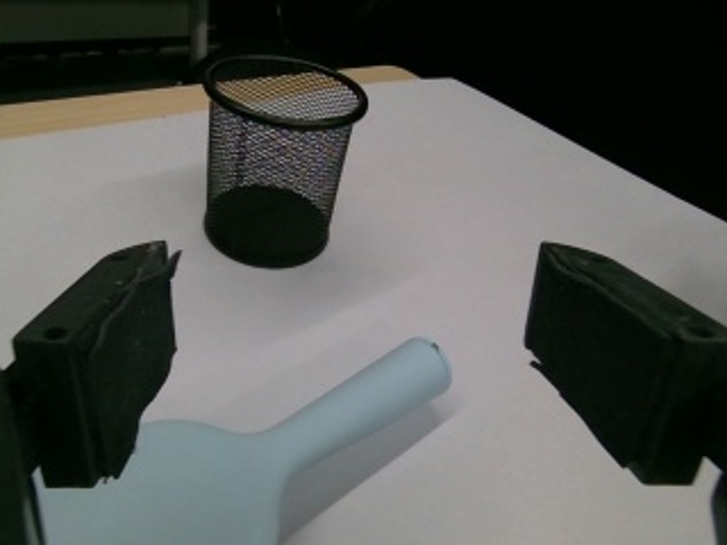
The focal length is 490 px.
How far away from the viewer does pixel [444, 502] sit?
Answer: 21.6 centimeters.
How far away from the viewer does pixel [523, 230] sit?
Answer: 40.3 centimeters.
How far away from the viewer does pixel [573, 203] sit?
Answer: 45.9 centimeters.
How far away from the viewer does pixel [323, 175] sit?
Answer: 27.1 centimeters.
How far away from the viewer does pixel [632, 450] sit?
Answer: 7.8 centimeters.
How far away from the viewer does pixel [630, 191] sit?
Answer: 50.6 centimeters.
